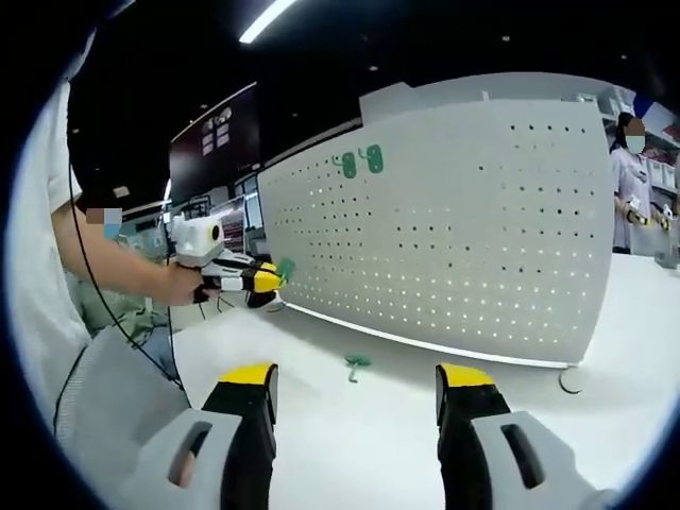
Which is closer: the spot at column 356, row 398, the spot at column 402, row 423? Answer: That's the spot at column 402, row 423.
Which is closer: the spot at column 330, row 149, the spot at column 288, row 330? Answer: That's the spot at column 330, row 149.
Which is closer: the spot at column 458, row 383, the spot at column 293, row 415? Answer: That's the spot at column 458, row 383.
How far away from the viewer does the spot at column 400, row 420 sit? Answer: Approximately 22.2 centimeters.
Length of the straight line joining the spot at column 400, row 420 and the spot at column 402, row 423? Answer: Somewhere around 0.6 centimeters.
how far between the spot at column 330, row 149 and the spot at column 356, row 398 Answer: I'd say 40.2 centimeters.
